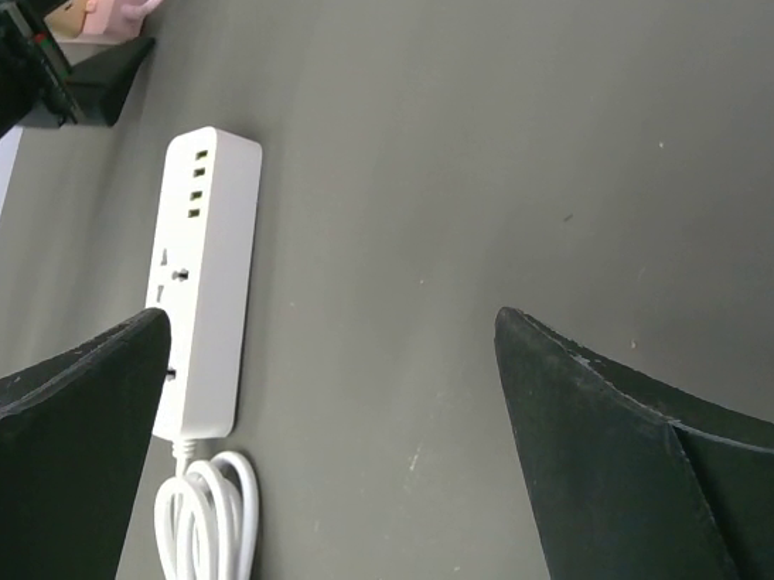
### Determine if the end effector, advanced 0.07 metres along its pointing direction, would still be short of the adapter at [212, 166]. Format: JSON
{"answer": true}

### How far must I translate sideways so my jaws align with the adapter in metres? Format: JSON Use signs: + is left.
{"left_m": 0.063}

